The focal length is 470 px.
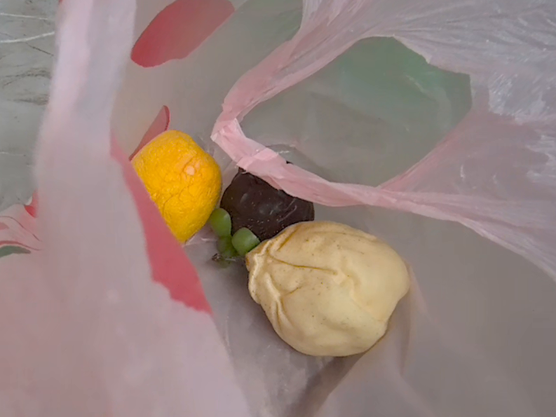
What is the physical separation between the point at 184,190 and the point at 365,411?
159 mm

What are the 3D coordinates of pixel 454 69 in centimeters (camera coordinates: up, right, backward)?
(4.4, 5.8, -20.4)

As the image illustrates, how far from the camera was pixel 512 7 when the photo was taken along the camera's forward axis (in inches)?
7.82

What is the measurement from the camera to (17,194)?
0.33m

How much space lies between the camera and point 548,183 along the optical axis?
0.632 feet

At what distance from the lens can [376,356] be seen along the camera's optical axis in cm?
30.4

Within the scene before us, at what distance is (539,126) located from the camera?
0.20 metres

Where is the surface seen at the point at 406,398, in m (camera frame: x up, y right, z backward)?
(-0.104, 0.070, -0.290)

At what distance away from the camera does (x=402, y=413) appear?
0.28m

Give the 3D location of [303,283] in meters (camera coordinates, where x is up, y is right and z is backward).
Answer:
(-0.039, 0.011, -0.266)

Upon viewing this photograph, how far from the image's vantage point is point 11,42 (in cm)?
45.0

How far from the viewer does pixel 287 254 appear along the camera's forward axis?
27.6 centimetres

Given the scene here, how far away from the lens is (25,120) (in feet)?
1.25
